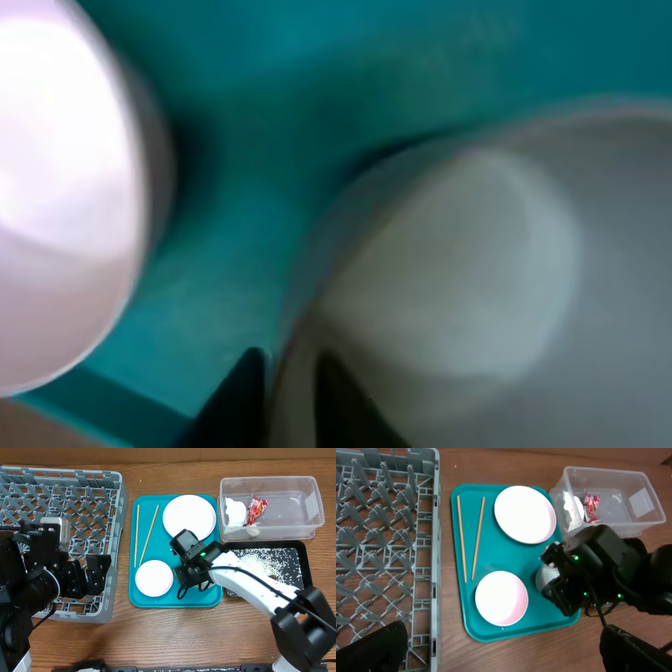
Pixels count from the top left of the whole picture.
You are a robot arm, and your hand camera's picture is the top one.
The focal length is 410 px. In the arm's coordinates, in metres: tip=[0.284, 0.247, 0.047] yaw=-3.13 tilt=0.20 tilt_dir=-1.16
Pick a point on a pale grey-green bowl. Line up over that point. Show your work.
Pale grey-green bowl: at (455, 274)
Spot straight below the gripper: (300, 287)
Gap right in the picture: about 0.049 m
Gap up in the picture: about 0.010 m
Picture right, in the arm's axes = (cos(yaw), sin(yaw)) = (cos(-3.13), sin(-3.13)) = (-1.000, -0.012)
Picture up, in the arm's axes = (-sin(yaw), cos(yaw)) = (0.012, -1.000)
Move = gap right * picture right + gap up * picture up = 0.049 * (-1.000, -0.012) + 0.010 * (0.012, -1.000) = (-0.049, -0.011) m
New position = tip + move = (0.284, 0.247) + (-0.049, -0.011) = (0.235, 0.236) m
Length of the move = sqrt((-0.049)^2 + (-0.011)^2) = 0.050 m
Lined up to begin with (within 0.02 m)? 0.050 >= 0.02, so no
